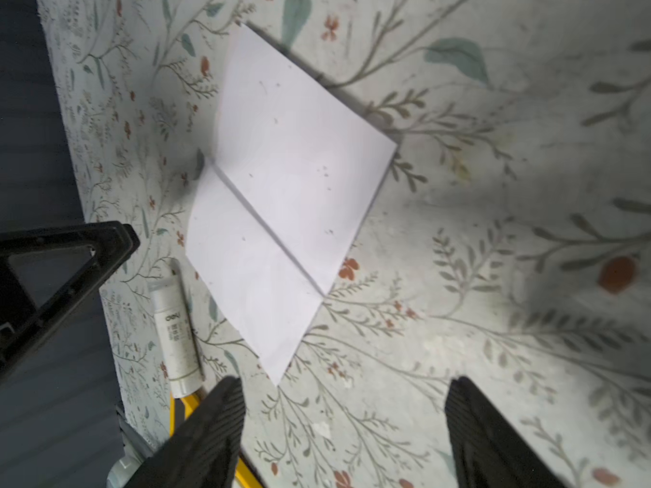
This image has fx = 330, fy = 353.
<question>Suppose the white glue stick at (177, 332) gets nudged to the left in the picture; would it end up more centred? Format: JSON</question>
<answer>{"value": "no"}</answer>
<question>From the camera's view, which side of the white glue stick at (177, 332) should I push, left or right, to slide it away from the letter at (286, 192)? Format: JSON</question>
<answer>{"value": "right"}</answer>
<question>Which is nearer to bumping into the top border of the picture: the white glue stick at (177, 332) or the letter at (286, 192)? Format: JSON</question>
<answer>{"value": "the letter"}</answer>
